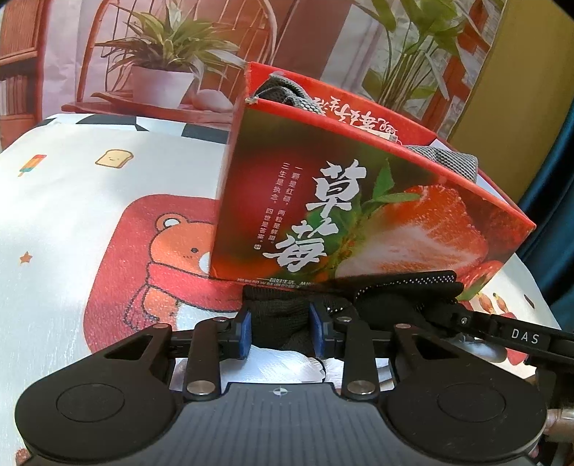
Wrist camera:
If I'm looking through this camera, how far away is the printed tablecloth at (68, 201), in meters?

0.194 m

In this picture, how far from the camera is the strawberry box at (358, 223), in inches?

6.7 in

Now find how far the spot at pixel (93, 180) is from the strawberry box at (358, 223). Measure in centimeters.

25.9 cm

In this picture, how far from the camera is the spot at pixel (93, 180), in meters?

0.227 m

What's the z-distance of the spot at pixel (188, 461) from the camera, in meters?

0.034 m

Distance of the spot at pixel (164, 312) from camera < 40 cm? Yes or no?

Yes

